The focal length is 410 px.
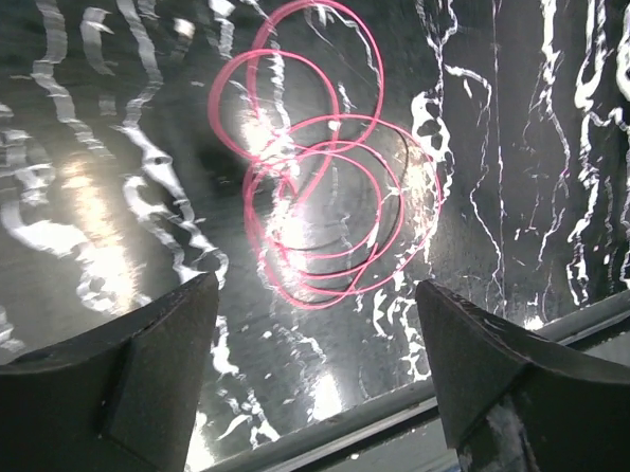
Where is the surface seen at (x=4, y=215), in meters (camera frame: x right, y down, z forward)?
(-0.148, -0.010, 0.198)

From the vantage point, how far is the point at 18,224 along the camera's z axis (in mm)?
201

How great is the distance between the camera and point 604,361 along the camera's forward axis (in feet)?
0.257

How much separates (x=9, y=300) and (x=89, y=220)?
2.21 inches

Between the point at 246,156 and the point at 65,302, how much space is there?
4.79 inches

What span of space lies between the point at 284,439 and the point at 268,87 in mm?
231

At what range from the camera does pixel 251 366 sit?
10.28 inches

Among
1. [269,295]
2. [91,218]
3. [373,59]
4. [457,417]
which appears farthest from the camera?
[269,295]

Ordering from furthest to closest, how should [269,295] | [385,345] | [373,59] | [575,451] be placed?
1. [385,345]
2. [269,295]
3. [373,59]
4. [575,451]

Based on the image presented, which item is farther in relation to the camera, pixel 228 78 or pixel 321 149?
pixel 321 149

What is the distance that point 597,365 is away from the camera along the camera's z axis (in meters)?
0.073

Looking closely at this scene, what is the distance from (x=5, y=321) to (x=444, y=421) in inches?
8.46

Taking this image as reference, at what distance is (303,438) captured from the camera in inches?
11.52

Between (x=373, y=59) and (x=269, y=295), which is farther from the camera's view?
(x=269, y=295)

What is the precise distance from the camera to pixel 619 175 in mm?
314

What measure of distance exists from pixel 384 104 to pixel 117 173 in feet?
0.494

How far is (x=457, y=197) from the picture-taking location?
27.3cm

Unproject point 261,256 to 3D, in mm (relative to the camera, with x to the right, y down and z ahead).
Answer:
(-31, 12, 243)

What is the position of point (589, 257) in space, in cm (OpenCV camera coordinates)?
(22.4, 1.8, 32.9)

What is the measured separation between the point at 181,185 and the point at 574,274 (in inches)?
12.12

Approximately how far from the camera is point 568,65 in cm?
27.1

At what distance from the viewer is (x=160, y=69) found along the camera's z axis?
7.90 inches

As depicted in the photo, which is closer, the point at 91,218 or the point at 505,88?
the point at 91,218
